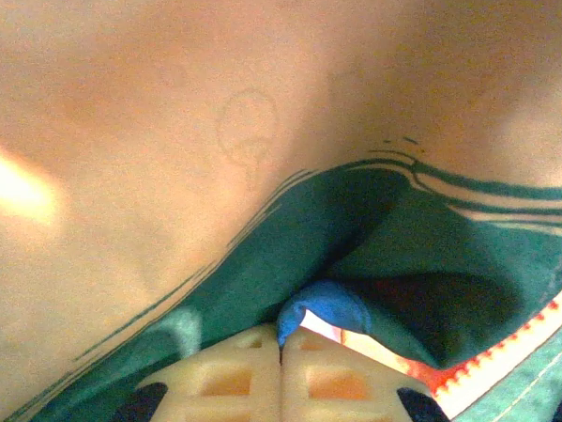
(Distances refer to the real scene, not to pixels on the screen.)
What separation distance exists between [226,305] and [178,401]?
0.081 ft

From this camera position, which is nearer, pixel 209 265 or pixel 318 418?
pixel 318 418

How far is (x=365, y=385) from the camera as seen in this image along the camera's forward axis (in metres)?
0.067

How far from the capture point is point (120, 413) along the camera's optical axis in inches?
2.24

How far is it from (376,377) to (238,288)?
0.112ft

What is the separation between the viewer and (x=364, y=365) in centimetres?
7.1

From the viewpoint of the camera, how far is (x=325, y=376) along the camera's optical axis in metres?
0.072

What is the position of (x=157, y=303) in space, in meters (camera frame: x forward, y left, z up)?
(0.075, 0.026, -0.019)

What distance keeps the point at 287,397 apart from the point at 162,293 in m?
0.032

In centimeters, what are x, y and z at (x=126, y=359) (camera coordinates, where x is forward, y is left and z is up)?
(7.4, 3.2, -3.0)

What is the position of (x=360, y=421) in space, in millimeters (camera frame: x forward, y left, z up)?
(59, -13, -34)

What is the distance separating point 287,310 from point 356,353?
0.70 inches

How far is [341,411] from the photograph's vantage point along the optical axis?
0.059 m

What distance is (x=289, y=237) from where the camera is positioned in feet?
0.282

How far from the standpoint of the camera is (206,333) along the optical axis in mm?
81

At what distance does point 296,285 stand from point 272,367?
2.3 cm

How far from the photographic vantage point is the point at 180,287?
7.7 cm

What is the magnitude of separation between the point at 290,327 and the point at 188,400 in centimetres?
2.9

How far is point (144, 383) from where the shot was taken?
6.5 centimetres
